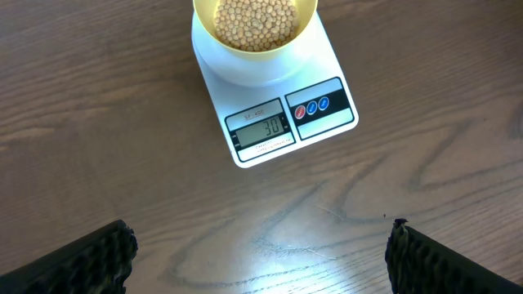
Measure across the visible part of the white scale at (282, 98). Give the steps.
Physical size ≈ 15.1 cm
Edge pixels: (210, 94), (333, 50)
Size in the image = √((333 - 210)² + (94 - 50)²) = 131 px
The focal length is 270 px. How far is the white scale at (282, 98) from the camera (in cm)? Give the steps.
Depth = focal length × physical size / size in the image = 270 × 15.1 / 131 = 31.1 cm
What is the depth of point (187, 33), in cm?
33.7
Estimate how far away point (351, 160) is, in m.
0.317
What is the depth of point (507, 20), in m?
0.333
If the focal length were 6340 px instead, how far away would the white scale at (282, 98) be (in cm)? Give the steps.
Depth = focal length × physical size / size in the image = 6340 × 15.1 / 131 = 730.8 cm
